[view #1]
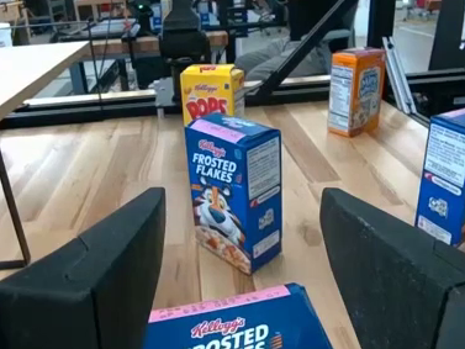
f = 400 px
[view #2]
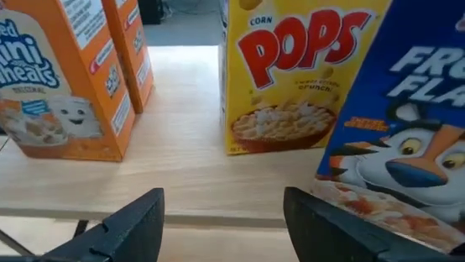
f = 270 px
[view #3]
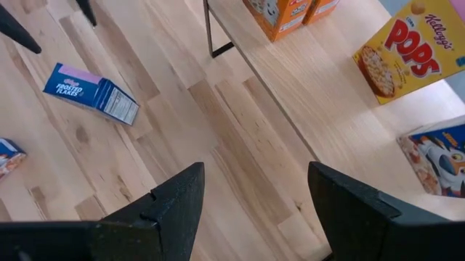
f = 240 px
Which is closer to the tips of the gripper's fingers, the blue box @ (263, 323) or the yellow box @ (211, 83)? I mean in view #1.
The blue box.
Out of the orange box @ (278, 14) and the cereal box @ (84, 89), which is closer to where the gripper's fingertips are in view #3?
The orange box.
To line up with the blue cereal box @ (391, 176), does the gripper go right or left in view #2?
Right.
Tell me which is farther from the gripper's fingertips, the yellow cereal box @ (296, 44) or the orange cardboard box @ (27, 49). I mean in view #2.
The orange cardboard box.
